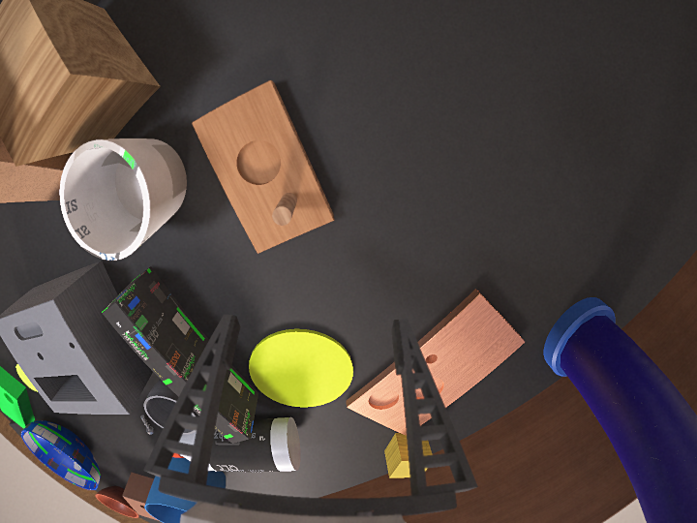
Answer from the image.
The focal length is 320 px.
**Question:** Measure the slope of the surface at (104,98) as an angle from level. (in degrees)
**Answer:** 90

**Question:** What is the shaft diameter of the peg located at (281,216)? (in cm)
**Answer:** 1.0

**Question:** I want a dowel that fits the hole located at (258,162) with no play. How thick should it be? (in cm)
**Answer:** 2.7

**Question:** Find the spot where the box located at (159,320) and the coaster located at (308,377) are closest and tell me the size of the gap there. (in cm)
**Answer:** 0.5

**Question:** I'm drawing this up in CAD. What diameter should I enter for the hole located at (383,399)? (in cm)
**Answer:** 2.8

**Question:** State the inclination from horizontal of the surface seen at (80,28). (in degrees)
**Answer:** 90

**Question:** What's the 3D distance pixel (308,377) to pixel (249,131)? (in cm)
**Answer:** 19.8

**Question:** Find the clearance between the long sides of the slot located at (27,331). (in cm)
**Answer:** 1.3

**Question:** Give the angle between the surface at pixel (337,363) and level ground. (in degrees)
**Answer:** 0

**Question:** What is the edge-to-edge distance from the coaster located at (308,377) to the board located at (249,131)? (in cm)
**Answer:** 7.1

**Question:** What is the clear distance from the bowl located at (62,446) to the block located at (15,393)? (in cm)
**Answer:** 1.3

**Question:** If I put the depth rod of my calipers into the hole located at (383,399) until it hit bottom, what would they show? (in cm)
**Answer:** 0.5

